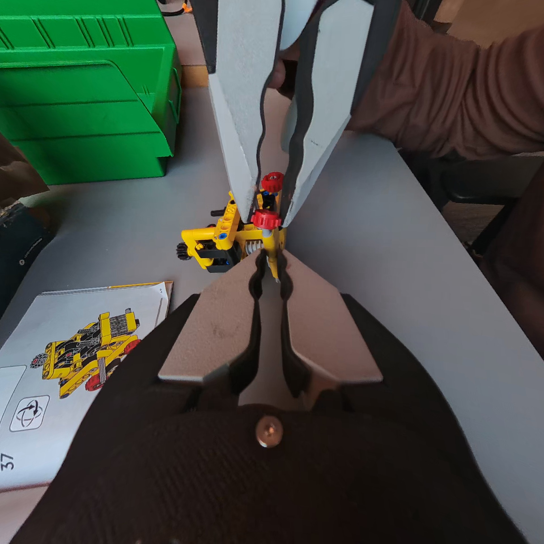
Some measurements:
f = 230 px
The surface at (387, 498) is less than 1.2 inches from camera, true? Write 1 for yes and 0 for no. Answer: 0
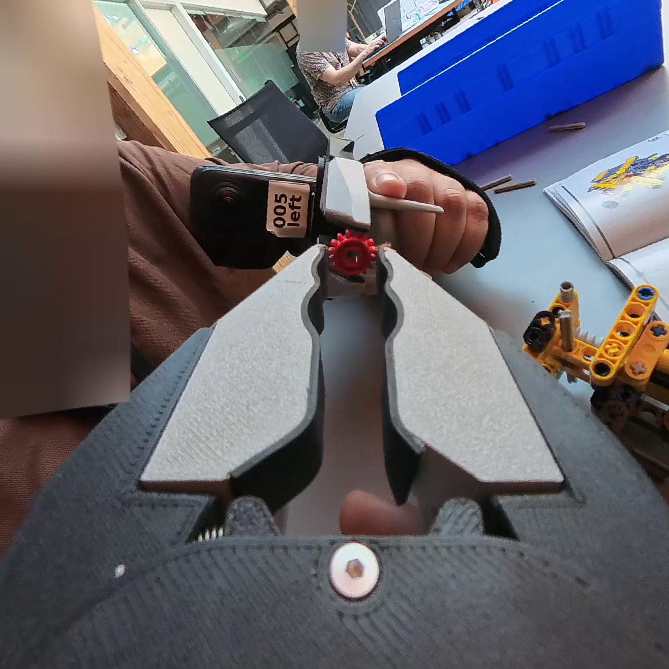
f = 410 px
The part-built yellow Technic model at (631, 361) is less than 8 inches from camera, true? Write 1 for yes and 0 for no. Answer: 1
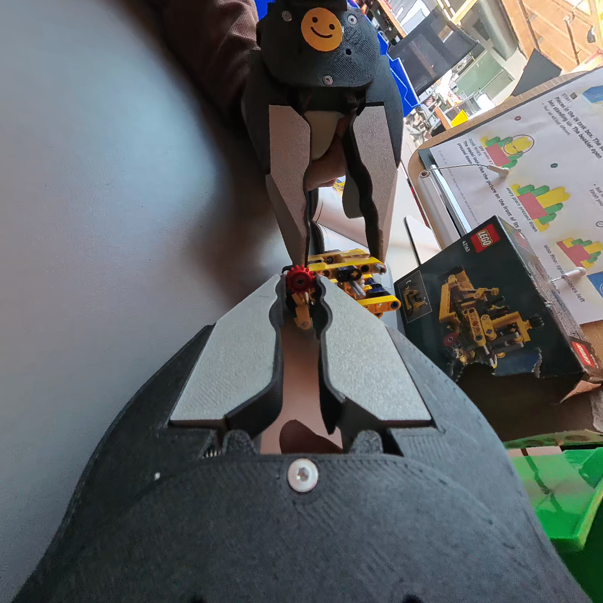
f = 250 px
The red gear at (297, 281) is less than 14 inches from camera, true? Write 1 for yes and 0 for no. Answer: 1
